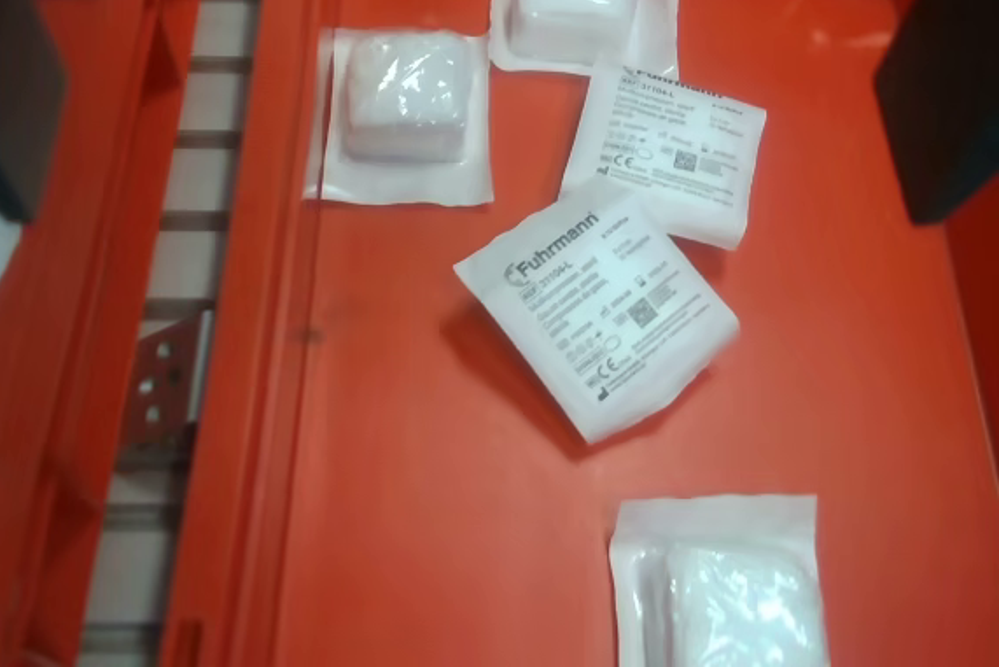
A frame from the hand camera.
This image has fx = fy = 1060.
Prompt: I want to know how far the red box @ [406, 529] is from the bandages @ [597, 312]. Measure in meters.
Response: 0.10 metres

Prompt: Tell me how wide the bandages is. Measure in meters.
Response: 0.07 metres

